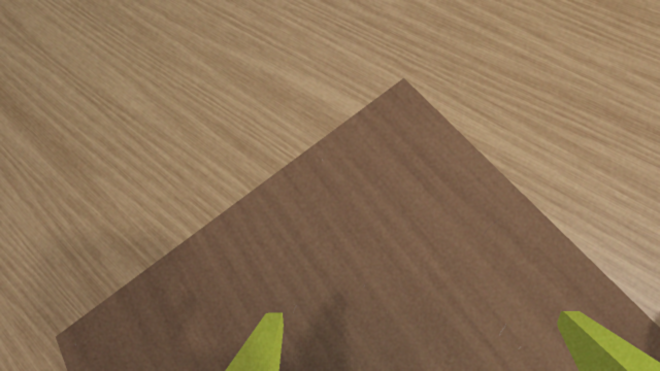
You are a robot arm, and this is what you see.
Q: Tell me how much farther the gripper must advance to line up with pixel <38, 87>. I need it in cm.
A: 28.3 centimetres
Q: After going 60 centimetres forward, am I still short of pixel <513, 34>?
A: nope
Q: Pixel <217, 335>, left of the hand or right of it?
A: left
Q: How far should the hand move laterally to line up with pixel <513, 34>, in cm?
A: right: 11.0 centimetres
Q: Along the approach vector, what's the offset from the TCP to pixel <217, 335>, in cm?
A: 10.7 centimetres
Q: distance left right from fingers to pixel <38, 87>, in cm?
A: left: 29.1 centimetres
